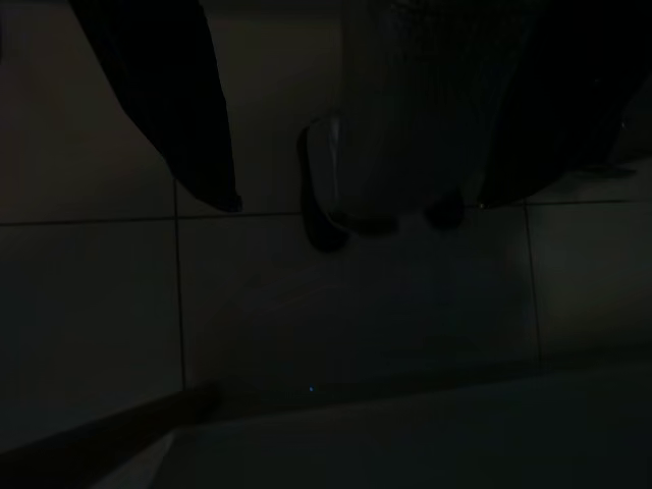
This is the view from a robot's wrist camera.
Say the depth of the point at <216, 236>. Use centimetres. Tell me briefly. The point at <216, 236> is at a depth of 59.5 centimetres.
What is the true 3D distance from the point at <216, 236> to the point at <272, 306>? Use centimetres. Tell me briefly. The estimated distance from the point at <272, 306> to the point at <216, 236> is 13.1 centimetres.
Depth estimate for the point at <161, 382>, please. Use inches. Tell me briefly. The point at <161, 382> appears at a camera distance of 22.5 inches.
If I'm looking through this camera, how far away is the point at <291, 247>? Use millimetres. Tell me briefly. In camera coordinates, the point at <291, 247> has a depth of 604 millimetres.
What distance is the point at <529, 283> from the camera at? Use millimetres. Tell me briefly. The camera sees the point at <529, 283> at a depth of 668 millimetres.
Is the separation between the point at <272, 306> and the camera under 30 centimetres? Nope
